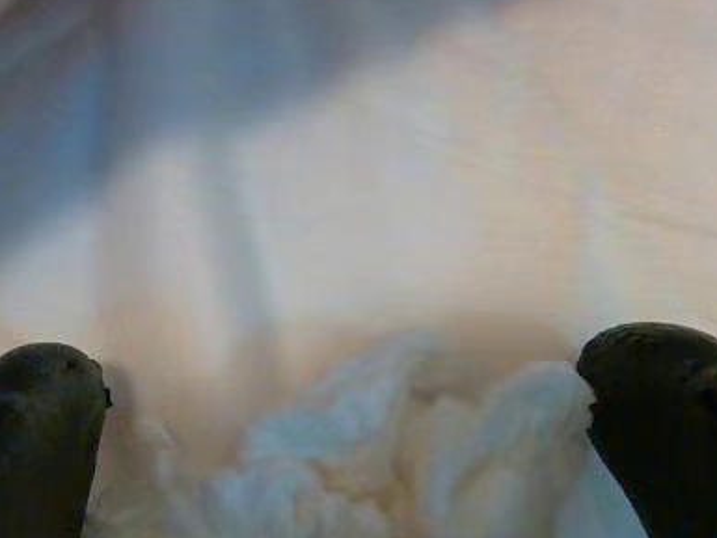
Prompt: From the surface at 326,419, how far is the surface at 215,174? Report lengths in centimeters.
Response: Straight line: 5.0 cm.

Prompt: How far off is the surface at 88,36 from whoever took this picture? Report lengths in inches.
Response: 5.0 in or so.

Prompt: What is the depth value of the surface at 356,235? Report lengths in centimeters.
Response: I'd say 11.8 cm.

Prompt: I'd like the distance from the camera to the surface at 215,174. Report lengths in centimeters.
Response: 12.2 cm, roughly.

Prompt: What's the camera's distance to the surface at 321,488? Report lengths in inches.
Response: 3.4 in.

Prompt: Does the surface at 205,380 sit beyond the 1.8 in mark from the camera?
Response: yep

